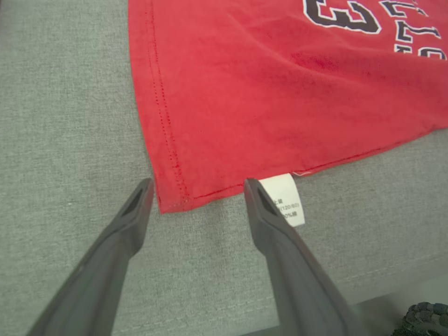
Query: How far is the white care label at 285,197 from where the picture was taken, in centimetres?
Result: approx. 13.1 cm
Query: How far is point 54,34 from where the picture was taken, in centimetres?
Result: approx. 13.4 cm
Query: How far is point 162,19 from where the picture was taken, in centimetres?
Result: approx. 15.1 cm
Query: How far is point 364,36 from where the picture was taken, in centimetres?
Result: approx. 19.5 cm
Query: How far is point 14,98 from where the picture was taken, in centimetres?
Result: approx. 11.7 cm
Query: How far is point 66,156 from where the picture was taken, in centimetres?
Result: approx. 11.7 cm
